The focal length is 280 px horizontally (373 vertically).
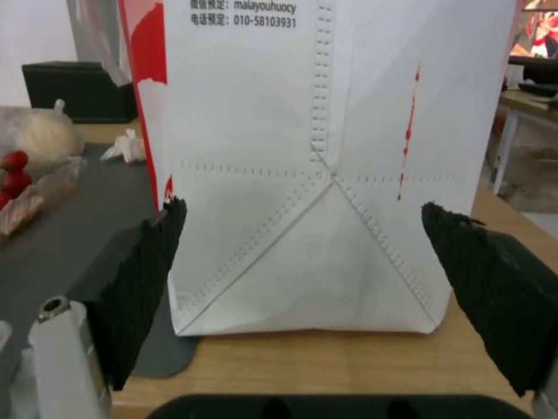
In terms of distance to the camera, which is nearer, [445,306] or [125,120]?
[445,306]

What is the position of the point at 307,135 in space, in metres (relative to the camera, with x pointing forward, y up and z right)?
(0.165, 0.032, 0.016)

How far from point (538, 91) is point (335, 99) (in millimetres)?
1295

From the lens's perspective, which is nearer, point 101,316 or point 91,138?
point 101,316

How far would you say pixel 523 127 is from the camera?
3.679 ft

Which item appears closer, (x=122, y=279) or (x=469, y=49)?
(x=122, y=279)

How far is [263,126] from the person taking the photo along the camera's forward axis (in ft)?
0.542

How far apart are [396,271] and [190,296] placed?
141mm

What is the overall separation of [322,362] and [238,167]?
11.8cm

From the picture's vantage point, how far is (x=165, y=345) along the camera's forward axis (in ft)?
0.675

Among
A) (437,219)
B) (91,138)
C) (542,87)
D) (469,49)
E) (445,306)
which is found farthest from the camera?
(542,87)

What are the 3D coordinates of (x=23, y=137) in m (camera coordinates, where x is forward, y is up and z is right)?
(0.420, 0.081, -0.382)

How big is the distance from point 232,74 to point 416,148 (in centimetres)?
11.1

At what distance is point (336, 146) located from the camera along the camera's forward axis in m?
0.165

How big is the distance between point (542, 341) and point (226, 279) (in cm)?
15.6

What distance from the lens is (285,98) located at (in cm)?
16.1

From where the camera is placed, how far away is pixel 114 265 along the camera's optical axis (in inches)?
3.28

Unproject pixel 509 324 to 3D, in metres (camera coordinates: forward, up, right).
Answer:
(0.083, -0.026, 0.068)

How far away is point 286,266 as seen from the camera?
0.607 ft

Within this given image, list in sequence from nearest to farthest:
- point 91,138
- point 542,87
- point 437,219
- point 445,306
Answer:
point 437,219 → point 445,306 → point 91,138 → point 542,87

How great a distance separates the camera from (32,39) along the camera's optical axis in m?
0.733

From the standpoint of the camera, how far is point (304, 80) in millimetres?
159

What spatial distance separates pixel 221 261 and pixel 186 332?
0.171 feet
